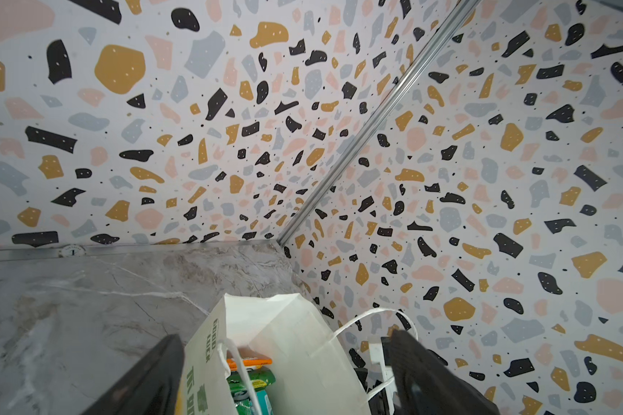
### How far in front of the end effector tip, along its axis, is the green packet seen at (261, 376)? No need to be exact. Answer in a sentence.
The green packet seen at (261, 376) lies ahead of the gripper tips, along the gripper axis, by 6 inches.

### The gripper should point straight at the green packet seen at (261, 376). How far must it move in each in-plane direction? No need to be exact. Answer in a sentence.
To point right at the green packet seen at (261, 376), I need to shift 1 inch to the left and 11 inches down.

